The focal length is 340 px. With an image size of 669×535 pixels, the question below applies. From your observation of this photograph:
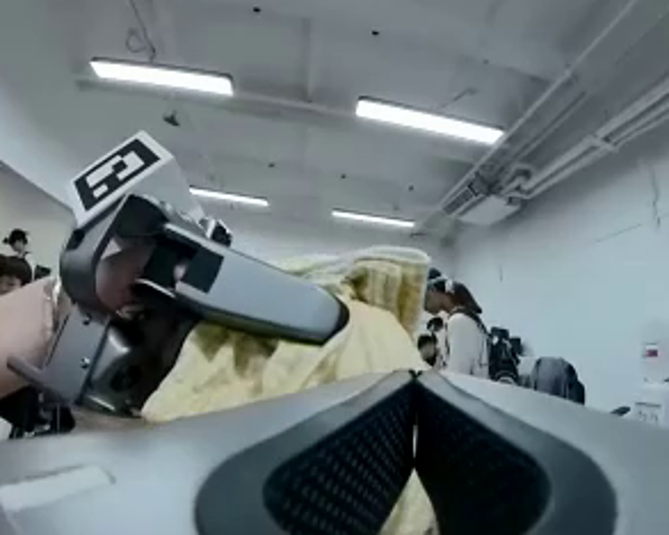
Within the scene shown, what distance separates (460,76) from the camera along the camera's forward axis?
9.142ft

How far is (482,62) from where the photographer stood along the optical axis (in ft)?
8.43

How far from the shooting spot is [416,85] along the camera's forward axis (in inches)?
119.82

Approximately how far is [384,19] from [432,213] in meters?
2.90

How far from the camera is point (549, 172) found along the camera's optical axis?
8.769ft

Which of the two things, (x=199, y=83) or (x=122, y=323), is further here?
(x=199, y=83)

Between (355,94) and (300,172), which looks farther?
(300,172)

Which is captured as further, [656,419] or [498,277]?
[498,277]

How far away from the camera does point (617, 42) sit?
1769 millimetres

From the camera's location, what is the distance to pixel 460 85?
114.12 inches

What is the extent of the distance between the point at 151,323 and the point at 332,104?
149.63 inches

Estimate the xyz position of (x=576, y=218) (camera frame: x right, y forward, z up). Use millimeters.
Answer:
(2436, 2910, 432)

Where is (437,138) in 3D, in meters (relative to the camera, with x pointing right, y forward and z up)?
(1.137, 3.590, 1.462)

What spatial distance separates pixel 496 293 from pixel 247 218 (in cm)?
400.5

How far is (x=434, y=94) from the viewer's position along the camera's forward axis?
3095mm

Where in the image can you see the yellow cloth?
(295, 360)

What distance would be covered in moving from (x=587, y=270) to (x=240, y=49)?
4.02 metres

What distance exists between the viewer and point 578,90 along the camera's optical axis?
2.29 metres
